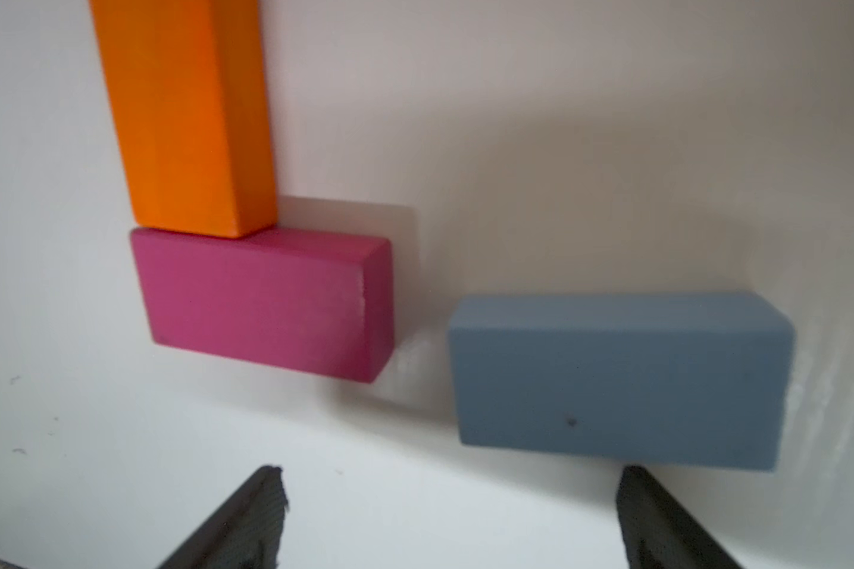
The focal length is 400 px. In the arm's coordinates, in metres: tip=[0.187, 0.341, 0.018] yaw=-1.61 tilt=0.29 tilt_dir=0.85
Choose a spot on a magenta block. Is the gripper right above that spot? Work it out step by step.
Magenta block: at (259, 303)
Spot straight below the gripper: (458, 457)
Offset right in the picture: about -0.045 m
Offset up in the picture: about 0.041 m
Picture right, in the arm's axes = (cos(yaw), sin(yaw)) = (cos(-1.61), sin(-1.61)) = (-0.039, -0.999)
Picture up, in the arm's axes = (-sin(yaw), cos(yaw)) = (0.999, -0.039)
Move = offset right * picture right + offset up * picture up = -0.045 * (-0.039, -0.999) + 0.041 * (0.999, -0.039) = (0.043, 0.043) m
Goal = tip + move = (0.187, 0.341) + (0.043, 0.043) = (0.230, 0.384) m
Length of the move = sqrt(0.043^2 + 0.043^2) = 0.061 m
Lined up (within 0.02 m)? 0.061 >= 0.02, so no
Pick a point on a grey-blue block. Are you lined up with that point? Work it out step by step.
Grey-blue block: at (617, 380)
Spot straight below the gripper: (458, 457)
Offset right in the picture: about 0.034 m
Offset up in the picture: about 0.034 m
Picture right, in the arm's axes = (cos(yaw), sin(yaw)) = (cos(-1.61), sin(-1.61)) = (-0.039, -0.999)
Picture up, in the arm's axes = (-sin(yaw), cos(yaw)) = (0.999, -0.039)
Move = offset right * picture right + offset up * picture up = 0.034 * (-0.039, -0.999) + 0.034 * (0.999, -0.039) = (0.033, -0.035) m
Goal = tip + move = (0.187, 0.341) + (0.033, -0.035) = (0.220, 0.306) m
Length of the move = sqrt(0.033^2 + (-0.035)^2) = 0.048 m
Lined up (within 0.02 m)? 0.048 >= 0.02, so no
